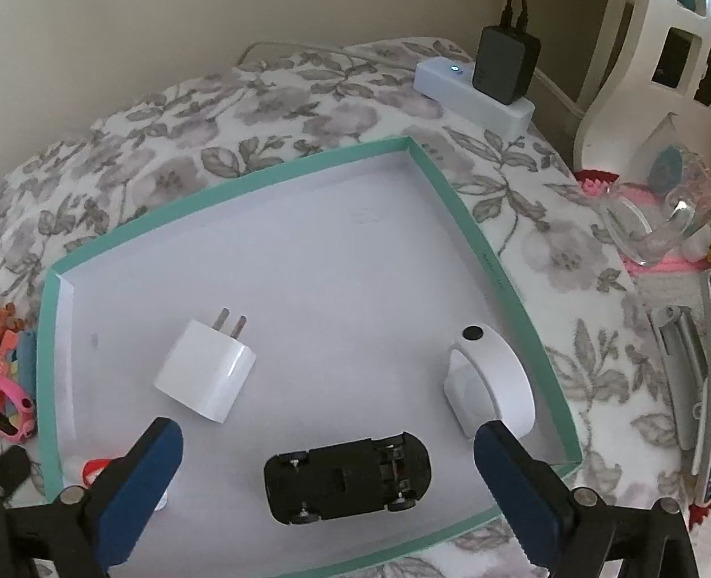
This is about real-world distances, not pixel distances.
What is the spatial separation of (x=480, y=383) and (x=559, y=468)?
6.6 cm

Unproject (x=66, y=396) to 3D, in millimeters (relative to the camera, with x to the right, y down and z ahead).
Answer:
(-195, 69, 171)

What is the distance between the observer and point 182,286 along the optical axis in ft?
0.688

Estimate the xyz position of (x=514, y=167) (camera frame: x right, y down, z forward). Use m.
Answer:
(0.132, -0.101, 0.258)

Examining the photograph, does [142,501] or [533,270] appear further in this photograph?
[533,270]

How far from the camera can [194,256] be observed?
220 mm

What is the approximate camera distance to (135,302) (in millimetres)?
206

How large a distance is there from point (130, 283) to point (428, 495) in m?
0.232

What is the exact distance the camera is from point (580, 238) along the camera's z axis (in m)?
0.225

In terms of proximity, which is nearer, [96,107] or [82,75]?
[82,75]

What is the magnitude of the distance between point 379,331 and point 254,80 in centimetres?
31.8

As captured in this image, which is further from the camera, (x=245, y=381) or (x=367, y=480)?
(x=245, y=381)

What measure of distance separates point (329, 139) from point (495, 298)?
0.589 feet

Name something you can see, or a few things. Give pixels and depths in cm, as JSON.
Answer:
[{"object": "teal-rimmed tray", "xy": [229, 187], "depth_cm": 21.7}, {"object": "white charger", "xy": [204, 368], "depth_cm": 15.7}, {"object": "black toy car", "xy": [348, 477], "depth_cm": 13.5}]

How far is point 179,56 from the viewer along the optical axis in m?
0.346

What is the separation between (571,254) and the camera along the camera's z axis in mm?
218

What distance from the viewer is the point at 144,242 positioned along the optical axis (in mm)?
220

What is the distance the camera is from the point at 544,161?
0.263m
